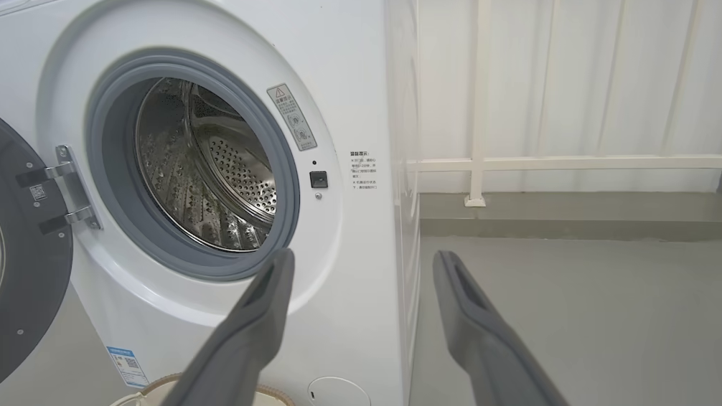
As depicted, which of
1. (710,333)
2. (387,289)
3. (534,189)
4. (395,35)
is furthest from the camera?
(534,189)

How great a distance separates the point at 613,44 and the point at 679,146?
0.420 metres

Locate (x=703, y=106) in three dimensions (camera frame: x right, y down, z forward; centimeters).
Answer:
(109.9, -31.1, 114.0)

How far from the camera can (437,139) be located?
1372 mm

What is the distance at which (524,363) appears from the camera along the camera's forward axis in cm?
6.6

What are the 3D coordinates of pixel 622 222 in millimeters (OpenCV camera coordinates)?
(844, 61, 1146)

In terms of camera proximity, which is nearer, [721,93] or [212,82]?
[212,82]

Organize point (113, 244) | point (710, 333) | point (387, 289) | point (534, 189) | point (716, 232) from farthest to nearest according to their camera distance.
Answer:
point (534, 189) > point (716, 232) > point (710, 333) > point (113, 244) > point (387, 289)

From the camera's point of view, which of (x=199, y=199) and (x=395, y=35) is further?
(x=199, y=199)

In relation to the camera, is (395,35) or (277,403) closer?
(395,35)

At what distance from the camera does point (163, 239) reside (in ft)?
1.924

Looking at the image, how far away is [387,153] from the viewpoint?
0.410 m

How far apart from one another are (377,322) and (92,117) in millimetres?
504

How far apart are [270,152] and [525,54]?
1.096 meters

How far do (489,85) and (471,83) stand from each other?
0.062 meters

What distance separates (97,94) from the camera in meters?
0.481

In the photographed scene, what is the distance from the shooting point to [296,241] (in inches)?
19.66

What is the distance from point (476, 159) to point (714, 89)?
29.61 inches

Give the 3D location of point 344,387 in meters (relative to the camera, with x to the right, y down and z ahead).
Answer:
(-0.030, 0.309, 0.566)

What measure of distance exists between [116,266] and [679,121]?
63.84 inches

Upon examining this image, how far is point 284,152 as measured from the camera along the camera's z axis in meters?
0.454

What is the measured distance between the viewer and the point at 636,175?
4.386 ft

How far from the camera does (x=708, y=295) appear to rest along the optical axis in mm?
866
